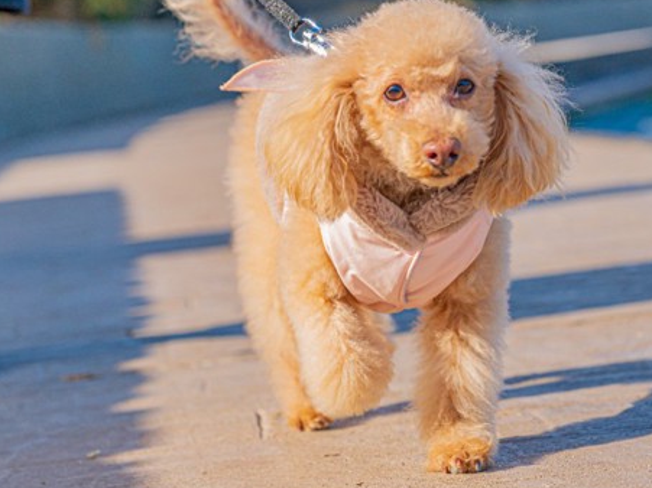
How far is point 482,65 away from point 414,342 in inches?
24.6

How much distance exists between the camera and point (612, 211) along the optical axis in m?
6.00

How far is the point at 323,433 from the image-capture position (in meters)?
3.01

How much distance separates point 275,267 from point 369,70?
2.36 feet

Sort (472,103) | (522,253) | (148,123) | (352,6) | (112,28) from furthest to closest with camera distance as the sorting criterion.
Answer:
(352,6) → (112,28) → (148,123) → (522,253) → (472,103)

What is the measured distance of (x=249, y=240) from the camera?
336 centimetres

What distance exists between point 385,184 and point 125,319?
2079mm

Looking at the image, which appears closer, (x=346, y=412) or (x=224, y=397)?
(x=346, y=412)

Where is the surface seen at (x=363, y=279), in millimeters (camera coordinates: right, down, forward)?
(73, 69, 2732)

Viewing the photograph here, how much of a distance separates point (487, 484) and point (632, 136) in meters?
7.63

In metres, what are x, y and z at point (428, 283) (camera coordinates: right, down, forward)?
(0.20, 0.08, 2.72)

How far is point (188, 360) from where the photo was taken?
384 centimetres

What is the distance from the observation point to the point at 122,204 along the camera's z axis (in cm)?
803

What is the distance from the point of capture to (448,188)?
8.80 ft

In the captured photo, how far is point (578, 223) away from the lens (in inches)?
230

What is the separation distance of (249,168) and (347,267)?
700mm

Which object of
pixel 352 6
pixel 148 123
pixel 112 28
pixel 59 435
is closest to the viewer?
pixel 59 435

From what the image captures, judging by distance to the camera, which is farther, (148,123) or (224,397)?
(148,123)

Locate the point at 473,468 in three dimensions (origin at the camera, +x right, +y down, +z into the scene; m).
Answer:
(0.27, 0.41, 2.55)

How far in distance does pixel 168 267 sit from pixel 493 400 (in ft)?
10.1

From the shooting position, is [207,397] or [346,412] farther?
[207,397]

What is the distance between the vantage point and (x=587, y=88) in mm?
15223

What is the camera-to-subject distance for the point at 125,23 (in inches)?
881
